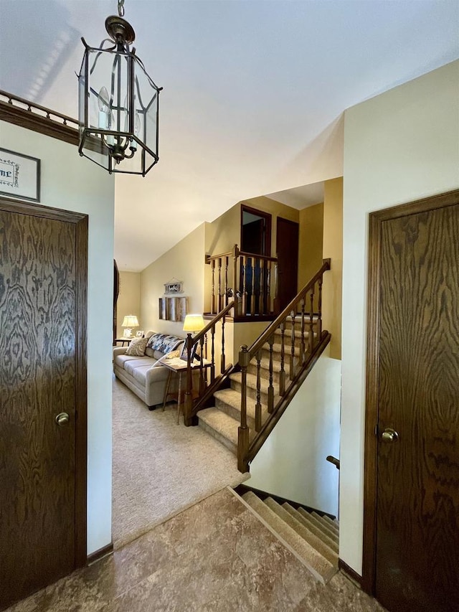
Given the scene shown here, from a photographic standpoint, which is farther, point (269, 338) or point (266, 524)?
point (269, 338)

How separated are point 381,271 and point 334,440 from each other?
8.51 ft

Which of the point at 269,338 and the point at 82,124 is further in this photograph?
the point at 269,338

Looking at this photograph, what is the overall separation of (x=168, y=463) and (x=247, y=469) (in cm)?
74

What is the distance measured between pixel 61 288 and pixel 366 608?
2.31m

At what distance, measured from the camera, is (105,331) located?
4.86 ft

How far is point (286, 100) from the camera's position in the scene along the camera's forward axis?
1.53 m

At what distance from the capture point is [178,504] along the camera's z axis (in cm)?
186

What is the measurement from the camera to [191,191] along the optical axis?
320 cm

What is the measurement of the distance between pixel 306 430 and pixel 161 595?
199cm

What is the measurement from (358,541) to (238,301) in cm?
255

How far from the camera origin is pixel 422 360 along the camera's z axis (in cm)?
123

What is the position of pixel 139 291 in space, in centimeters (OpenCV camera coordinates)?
(-253, -40, 700)

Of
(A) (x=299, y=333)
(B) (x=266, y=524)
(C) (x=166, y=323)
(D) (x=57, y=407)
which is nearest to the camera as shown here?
(D) (x=57, y=407)

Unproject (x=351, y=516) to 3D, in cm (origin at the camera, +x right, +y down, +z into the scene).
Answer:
(72, 124, 147)

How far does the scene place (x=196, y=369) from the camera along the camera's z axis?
136 inches

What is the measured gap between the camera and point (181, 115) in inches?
69.0

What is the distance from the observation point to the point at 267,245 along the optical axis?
4.53 m

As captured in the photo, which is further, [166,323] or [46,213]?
[166,323]

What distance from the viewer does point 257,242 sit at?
15.2ft

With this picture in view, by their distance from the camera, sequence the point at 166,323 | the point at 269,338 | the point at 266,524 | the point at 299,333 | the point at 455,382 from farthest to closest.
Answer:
the point at 166,323
the point at 299,333
the point at 269,338
the point at 266,524
the point at 455,382

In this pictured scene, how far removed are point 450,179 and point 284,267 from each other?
145 inches

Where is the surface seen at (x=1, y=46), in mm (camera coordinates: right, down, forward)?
(-1101, -1247, 1201)
